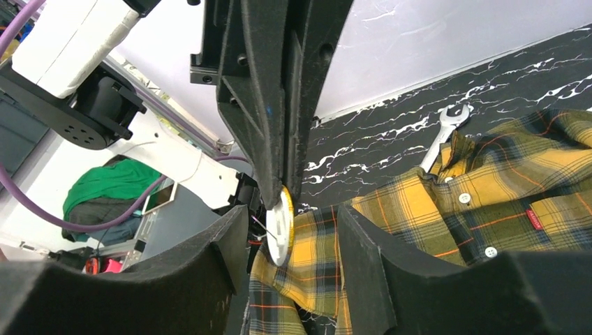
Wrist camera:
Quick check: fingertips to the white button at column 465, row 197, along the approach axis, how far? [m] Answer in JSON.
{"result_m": 0.116}
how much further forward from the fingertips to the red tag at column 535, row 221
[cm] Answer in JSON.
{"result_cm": 8.6}
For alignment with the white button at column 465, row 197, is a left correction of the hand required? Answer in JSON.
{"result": false}
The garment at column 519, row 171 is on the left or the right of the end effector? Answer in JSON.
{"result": "right"}
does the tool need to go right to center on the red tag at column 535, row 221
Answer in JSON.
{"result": true}
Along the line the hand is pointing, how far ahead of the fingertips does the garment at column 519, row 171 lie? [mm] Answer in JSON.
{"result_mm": 142}
